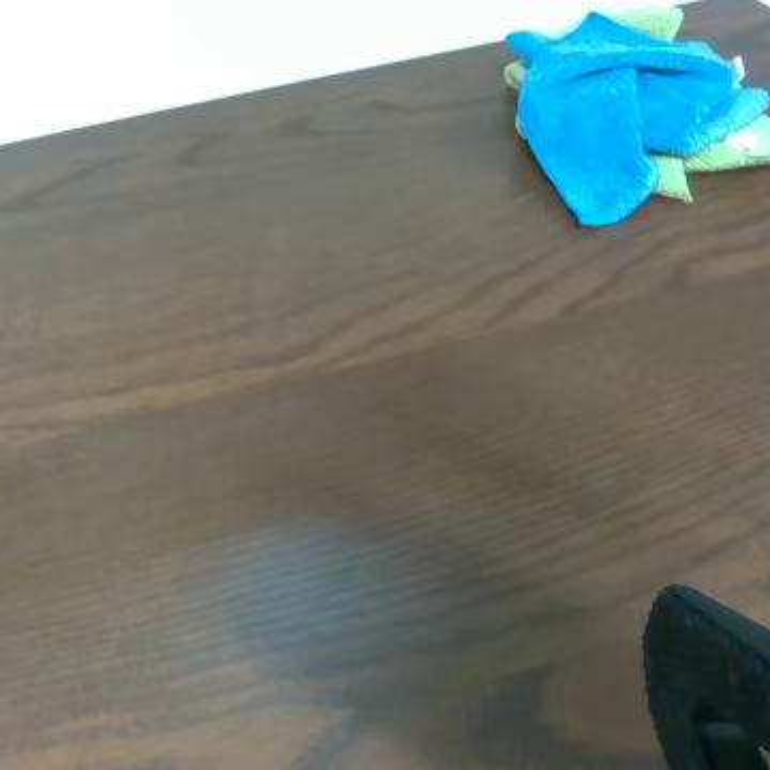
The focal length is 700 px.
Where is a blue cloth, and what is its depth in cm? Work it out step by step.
Pixel: (629, 95)
Endpoints: (533, 153), (678, 43)
Apparent size = sqrt((678 - 533)^2 + (153 - 43)^2) = 182 px
Real size: about 12.8 cm
Distance = focal length * real size / apparent size = 700 * 12.8 / 182 = 49.2 cm
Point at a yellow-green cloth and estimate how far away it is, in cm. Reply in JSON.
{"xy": [762, 146], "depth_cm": 47.5}
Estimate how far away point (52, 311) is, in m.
0.452
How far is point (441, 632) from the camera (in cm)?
29.1
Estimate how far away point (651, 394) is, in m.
0.359
